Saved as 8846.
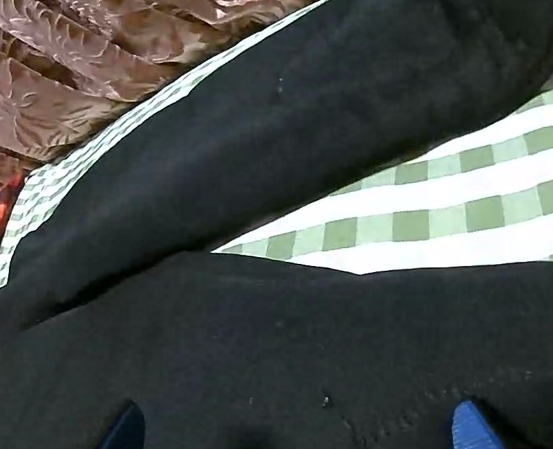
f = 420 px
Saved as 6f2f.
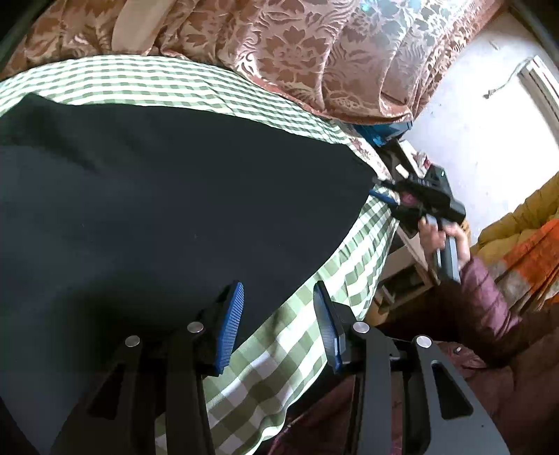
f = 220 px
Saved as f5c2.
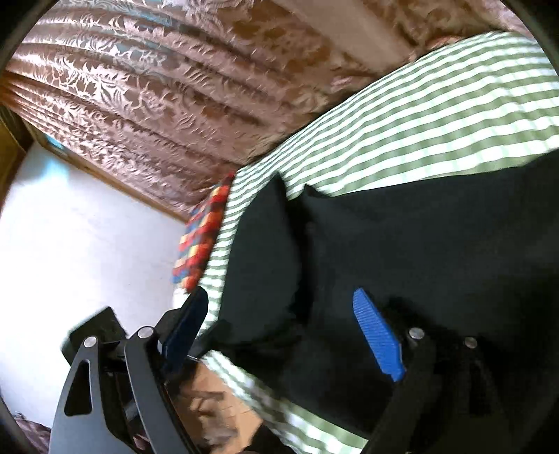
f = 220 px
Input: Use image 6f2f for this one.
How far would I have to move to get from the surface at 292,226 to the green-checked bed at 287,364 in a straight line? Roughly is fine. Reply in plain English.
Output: approx 122 millimeters
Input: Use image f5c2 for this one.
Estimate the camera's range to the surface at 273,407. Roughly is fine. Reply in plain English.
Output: Around 189 millimeters.
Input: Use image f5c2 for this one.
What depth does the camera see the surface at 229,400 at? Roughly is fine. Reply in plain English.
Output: Looks like 1134 millimeters.
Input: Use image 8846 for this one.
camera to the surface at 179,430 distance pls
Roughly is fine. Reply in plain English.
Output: Estimated at 142 millimeters.
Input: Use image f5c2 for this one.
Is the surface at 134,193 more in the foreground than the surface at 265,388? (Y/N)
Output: N
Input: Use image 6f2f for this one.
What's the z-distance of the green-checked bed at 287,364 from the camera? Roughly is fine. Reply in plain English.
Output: 129 millimeters, roughly.
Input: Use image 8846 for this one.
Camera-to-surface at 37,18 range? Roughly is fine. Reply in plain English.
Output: That's 360 millimeters.
